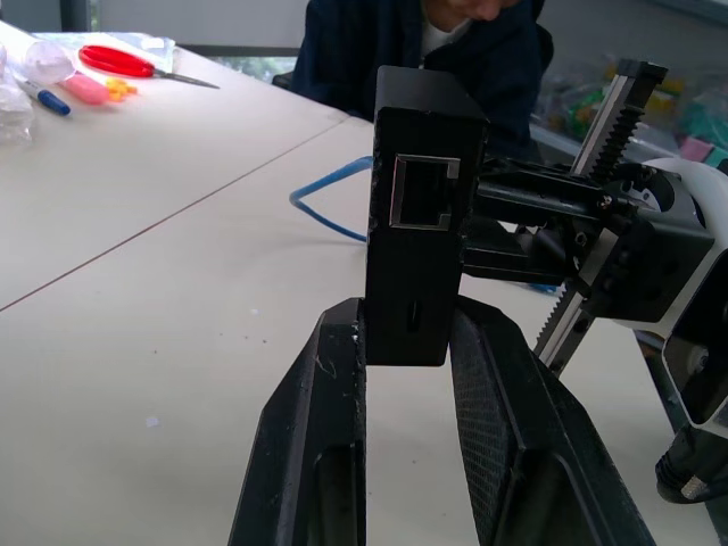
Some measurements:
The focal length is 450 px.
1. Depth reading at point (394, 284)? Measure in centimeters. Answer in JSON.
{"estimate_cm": 9.3}
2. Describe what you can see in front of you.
Your black gripper fingers are around a black box with a square port on its face, above a pale tabletop. Another robot arm with white and black parts reaches in from the right and is also at the box. A blue cable, some tools and plastic bags lie on the table, and someone sits behind it.
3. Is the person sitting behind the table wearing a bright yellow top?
No, the person's outer top is dark navy, not bright yellow.
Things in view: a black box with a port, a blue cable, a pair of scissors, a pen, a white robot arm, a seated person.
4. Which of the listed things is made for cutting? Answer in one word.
Scissors
